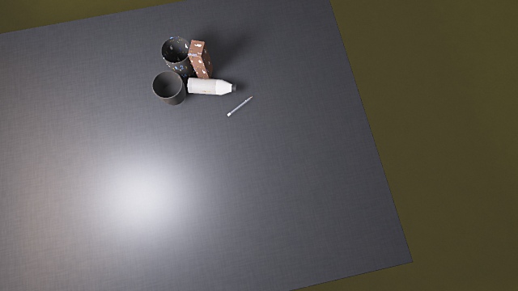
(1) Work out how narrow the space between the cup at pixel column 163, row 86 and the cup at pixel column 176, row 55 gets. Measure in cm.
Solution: approximately 1 cm
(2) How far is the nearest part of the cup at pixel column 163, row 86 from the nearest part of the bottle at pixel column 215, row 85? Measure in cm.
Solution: approximately 1 cm
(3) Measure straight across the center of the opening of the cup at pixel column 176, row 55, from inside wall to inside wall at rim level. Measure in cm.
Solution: approximately 9 cm
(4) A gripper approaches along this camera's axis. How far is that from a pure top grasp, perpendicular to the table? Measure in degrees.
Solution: approximately 13 degrees
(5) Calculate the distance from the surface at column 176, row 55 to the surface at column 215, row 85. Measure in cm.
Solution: approximately 18 cm
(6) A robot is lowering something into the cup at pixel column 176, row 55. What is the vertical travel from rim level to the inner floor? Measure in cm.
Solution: approximately 11 cm
